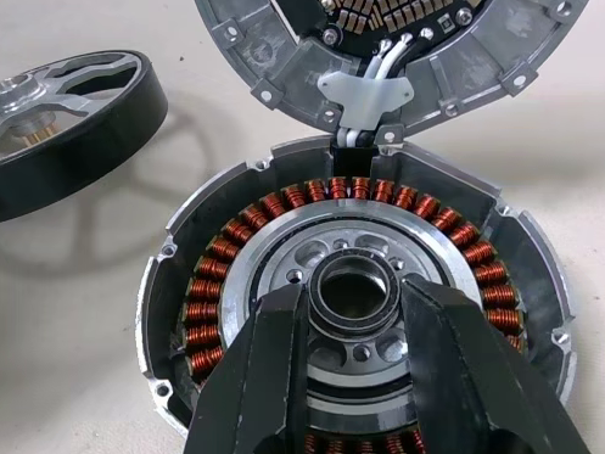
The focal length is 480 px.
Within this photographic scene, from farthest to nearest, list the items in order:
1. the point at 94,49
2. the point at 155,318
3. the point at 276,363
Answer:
the point at 94,49 → the point at 155,318 → the point at 276,363

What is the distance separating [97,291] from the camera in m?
0.140

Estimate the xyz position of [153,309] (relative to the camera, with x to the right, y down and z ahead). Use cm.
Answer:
(-3.3, 1.9, 10.7)

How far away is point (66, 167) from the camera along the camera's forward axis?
0.412 ft

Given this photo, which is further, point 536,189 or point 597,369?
point 536,189

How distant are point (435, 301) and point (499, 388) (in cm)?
2.3

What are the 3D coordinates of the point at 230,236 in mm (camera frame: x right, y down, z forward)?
(-18, 3, 122)

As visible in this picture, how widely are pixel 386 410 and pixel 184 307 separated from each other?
0.051m

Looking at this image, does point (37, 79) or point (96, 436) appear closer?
point (96, 436)

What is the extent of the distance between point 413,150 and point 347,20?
0.036m

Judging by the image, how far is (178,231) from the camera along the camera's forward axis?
0.381ft

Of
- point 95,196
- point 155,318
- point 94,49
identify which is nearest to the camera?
point 155,318

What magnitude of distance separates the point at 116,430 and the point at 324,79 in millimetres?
101

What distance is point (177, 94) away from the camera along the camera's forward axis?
0.190 metres

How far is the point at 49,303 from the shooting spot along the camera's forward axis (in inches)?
5.44

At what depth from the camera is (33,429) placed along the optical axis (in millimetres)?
117

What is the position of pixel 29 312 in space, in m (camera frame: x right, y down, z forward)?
(-0.079, 0.025, 0.137)

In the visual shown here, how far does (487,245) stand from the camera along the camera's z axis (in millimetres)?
118

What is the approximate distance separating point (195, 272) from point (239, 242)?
0.042 ft

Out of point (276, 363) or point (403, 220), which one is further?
point (403, 220)

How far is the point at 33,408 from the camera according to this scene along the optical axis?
0.120 m

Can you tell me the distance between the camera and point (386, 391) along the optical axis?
0.095 m

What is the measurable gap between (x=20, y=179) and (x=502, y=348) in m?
0.117
